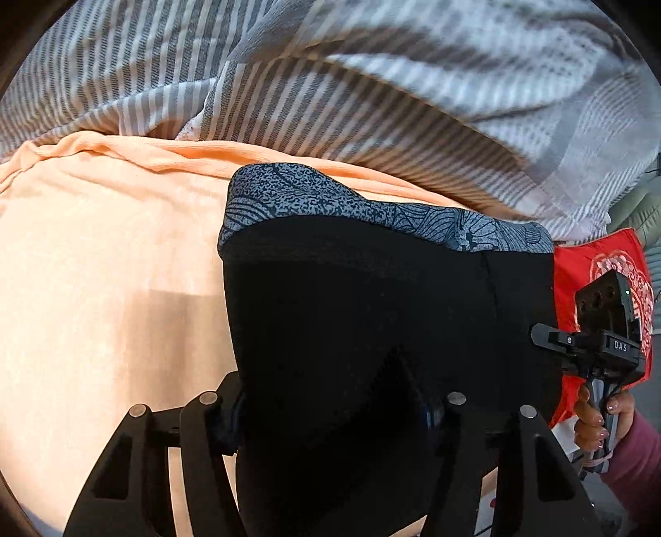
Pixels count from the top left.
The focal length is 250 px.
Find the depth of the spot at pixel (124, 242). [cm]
16.1 cm
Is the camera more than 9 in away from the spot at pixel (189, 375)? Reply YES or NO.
NO
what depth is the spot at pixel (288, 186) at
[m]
0.136 m
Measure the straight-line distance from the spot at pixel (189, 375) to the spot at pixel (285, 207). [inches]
5.5 in
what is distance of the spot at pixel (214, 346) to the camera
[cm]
17.5 cm
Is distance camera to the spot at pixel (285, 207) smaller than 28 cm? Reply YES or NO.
YES
